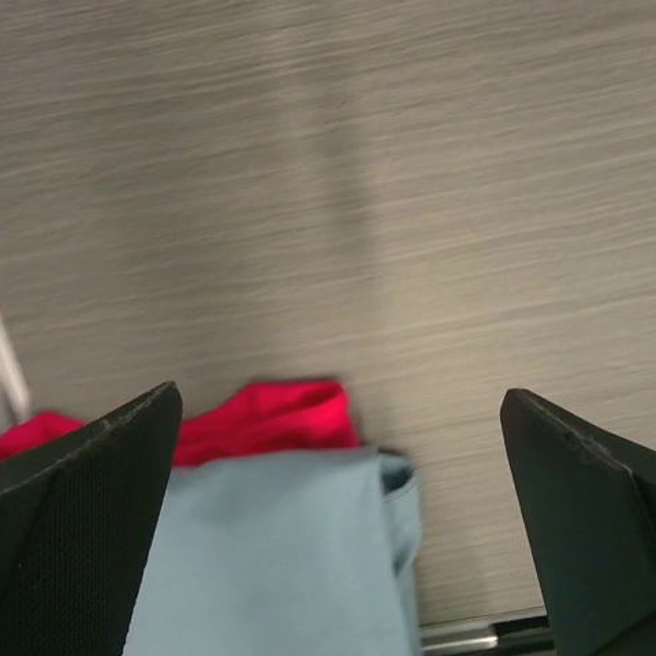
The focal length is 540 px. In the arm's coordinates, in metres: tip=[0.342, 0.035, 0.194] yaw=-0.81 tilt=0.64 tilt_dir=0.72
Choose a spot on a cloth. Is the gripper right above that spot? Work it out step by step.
Cloth: pixel (282, 552)
Where the gripper would land: (341, 289)
Gap right in the image ≈ -0.036 m
Gap up in the image ≈ -0.145 m
Image right, in the arm's axes = (cos(yaw), sin(yaw)) = (cos(-0.81), sin(-0.81)) = (0.689, -0.724)
Image up, in the arm's axes = (-sin(yaw), cos(yaw)) = (0.724, 0.689)
Move = gap right · image right + gap up · image up = -0.036 · (0.689, -0.724) + (-0.145) · (0.724, 0.689) = (-0.130, -0.074) m
Target = tip + move = (0.342, 0.035) + (-0.130, -0.074) = (0.212, -0.039) m
Length of the move = √((-0.130)² + (-0.074)²) = 0.150 m
Lined up (within 0.02 m)? 0.150 ≥ 0.02, so no
